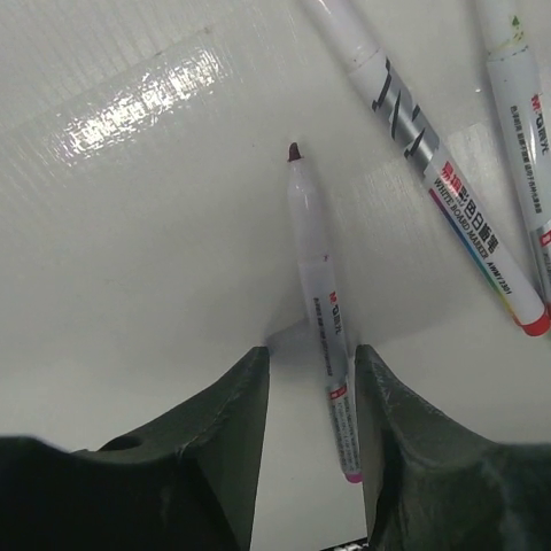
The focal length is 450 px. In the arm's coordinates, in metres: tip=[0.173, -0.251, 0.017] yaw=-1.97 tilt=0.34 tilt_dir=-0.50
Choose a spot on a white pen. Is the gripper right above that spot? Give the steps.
White pen: at (305, 206)
Where the gripper would land: (311, 354)
Gap right in the image: about -0.001 m
Gap up in the image: about 0.052 m
Image right, in the arm's axes = (cos(yaw), sin(yaw)) = (cos(-1.97), sin(-1.97)) = (-0.389, -0.921)
Image up, in the arm's axes = (-sin(yaw), cos(yaw)) = (0.921, -0.389)
Move = gap right * image right + gap up * image up = -0.001 * (-0.389, -0.921) + 0.052 * (0.921, -0.389) = (0.048, -0.019) m
Target = tip + move = (0.173, -0.251) + (0.048, -0.019) = (0.221, -0.270) m
Length of the move = sqrt(0.048^2 + (-0.019)^2) = 0.052 m
Lined up (within 0.02 m)? 0.052 >= 0.02, so no
